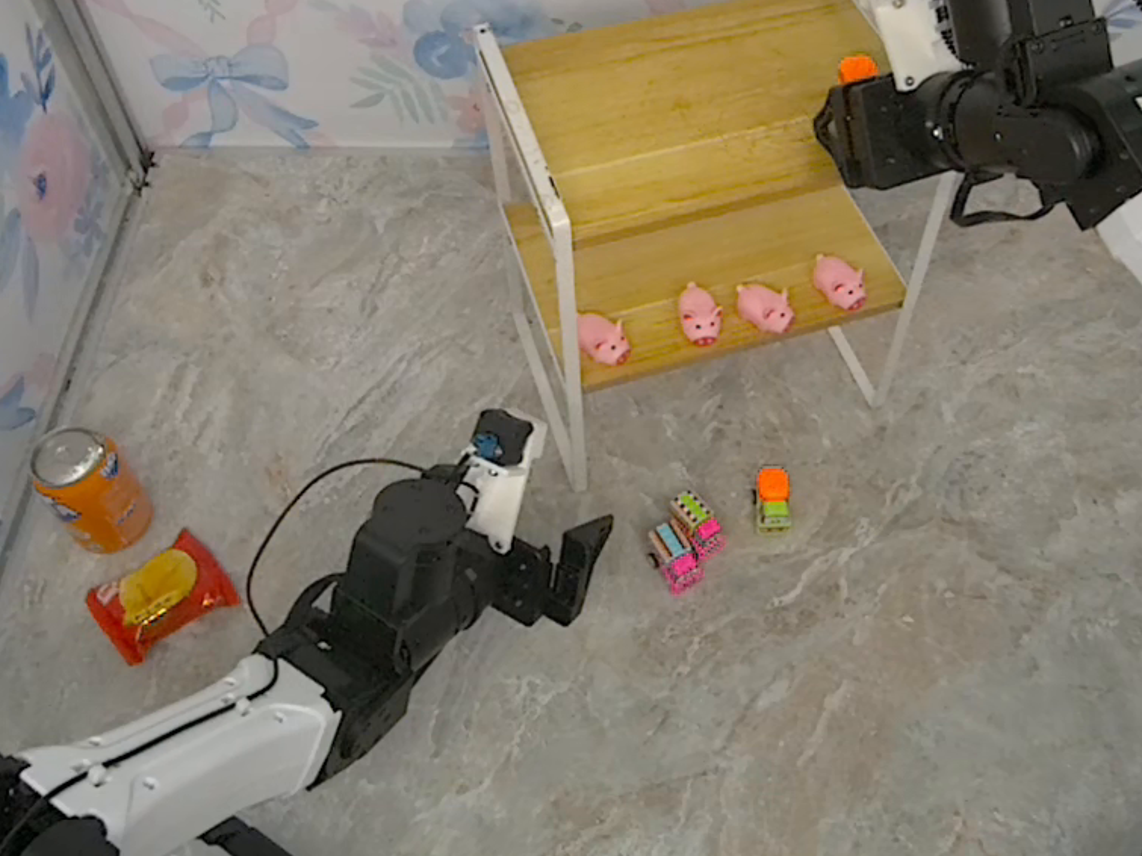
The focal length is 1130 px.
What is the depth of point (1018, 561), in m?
0.940
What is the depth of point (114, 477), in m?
0.879
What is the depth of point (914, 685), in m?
0.874
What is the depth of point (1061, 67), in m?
0.563
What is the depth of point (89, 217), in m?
1.193
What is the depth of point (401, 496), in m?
0.686
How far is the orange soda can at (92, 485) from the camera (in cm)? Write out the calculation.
Physical span ~ 11.6 cm
Edge pixels: (41, 434), (143, 536)
Span in pixels = sqrt((143 - 41)**2 + (536 - 434)**2) = 144 px
Distance from the camera = focal length * physical span / span in pixels = 1130 * 11.6 / 144 = 91.0 cm
